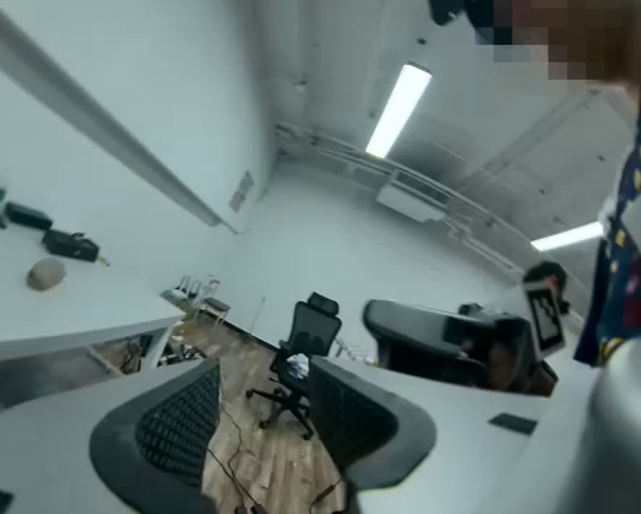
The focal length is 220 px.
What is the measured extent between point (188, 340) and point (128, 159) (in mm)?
1870

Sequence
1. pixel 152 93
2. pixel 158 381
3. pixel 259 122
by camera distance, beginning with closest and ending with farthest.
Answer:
pixel 158 381 < pixel 152 93 < pixel 259 122

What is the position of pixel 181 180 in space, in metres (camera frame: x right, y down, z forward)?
(-1.130, -0.655, 1.511)

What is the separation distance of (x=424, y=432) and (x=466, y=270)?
439.2cm

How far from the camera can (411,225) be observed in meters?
3.664

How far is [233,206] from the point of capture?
8.835 ft

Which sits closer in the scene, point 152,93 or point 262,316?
point 152,93

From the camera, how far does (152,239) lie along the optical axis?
1.604 meters

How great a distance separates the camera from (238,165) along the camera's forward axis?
235.3 cm

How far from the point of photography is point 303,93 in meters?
2.047

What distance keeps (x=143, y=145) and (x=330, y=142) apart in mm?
2624

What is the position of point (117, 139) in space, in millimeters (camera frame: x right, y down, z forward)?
(-1227, -763, 889)

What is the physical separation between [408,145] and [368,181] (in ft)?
3.331

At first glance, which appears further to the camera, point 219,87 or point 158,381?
point 219,87

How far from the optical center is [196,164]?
160.4cm

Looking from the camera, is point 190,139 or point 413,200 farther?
point 413,200

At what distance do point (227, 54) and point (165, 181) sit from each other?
123.7 centimetres

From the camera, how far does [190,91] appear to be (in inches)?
45.58

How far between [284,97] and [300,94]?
15.92 inches

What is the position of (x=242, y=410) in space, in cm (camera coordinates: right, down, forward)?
(-53.5, 118.5, 139.6)

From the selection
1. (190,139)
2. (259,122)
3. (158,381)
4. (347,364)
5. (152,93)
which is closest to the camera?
(158,381)

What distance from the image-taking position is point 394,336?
148 mm

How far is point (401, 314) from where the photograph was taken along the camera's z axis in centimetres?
15.0
